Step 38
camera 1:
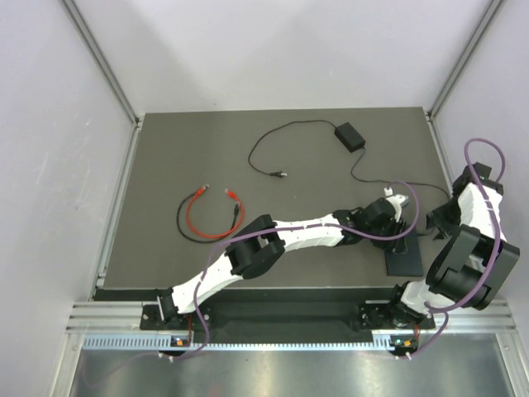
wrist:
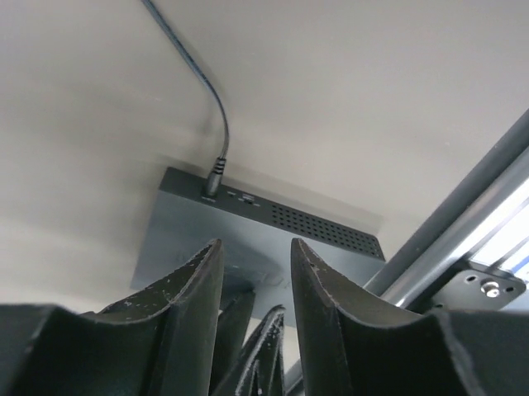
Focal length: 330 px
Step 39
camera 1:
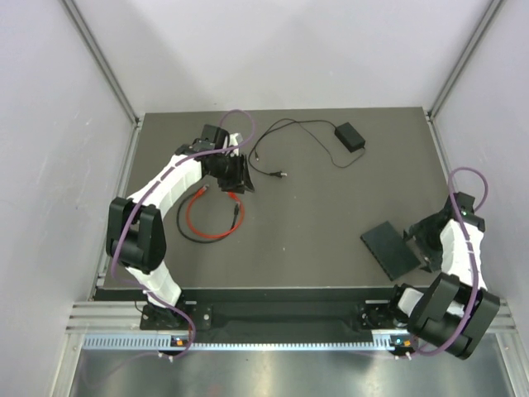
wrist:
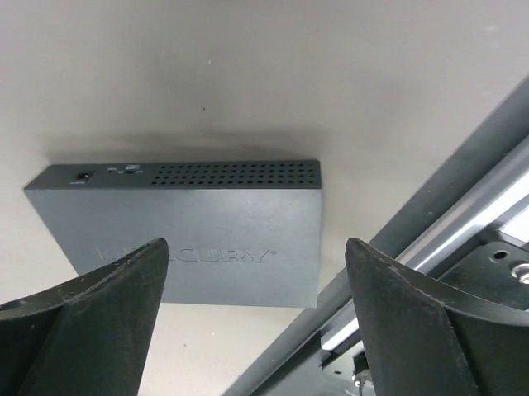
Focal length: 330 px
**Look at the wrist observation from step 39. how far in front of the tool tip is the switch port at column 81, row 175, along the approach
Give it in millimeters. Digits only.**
46

